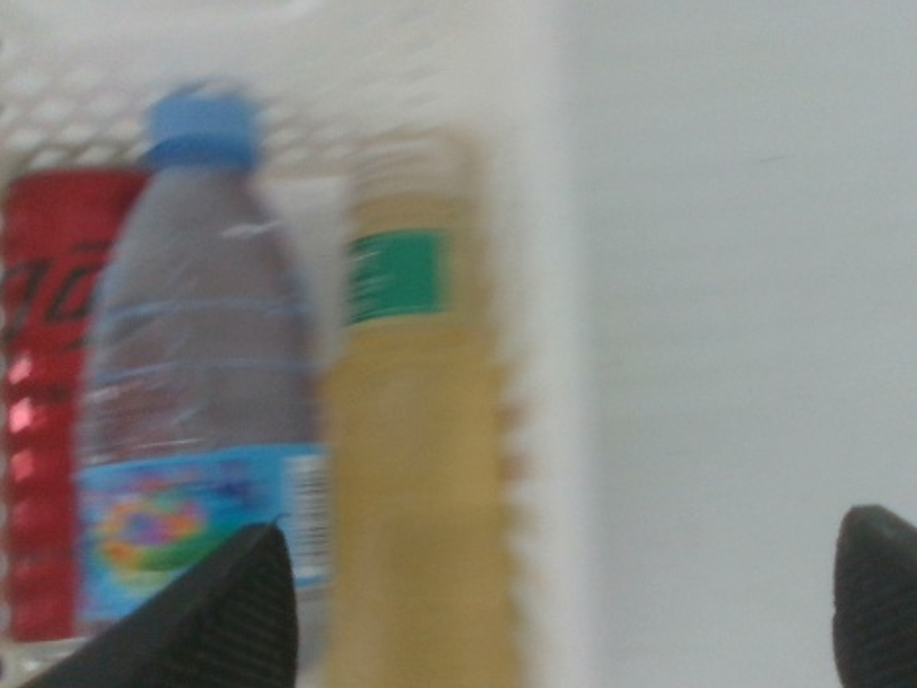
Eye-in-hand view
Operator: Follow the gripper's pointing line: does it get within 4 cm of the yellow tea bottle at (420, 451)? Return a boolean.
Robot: false
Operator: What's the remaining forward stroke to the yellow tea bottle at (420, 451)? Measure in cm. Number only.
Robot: 13.2
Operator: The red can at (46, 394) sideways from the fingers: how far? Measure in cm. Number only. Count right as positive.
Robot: -16.0
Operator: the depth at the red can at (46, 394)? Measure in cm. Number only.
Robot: 28.6
